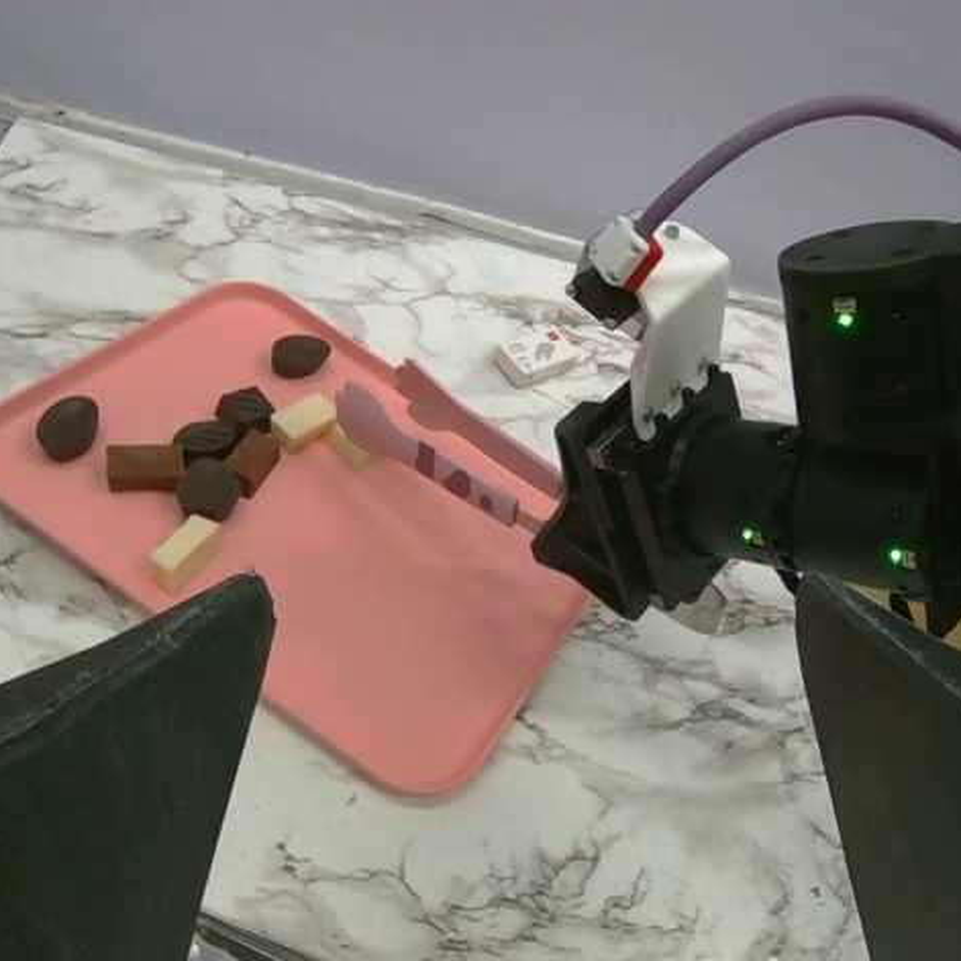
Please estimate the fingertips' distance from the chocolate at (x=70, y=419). Measured at the fingertips, my distance to the chocolate at (x=70, y=419) is 15.4 inches.
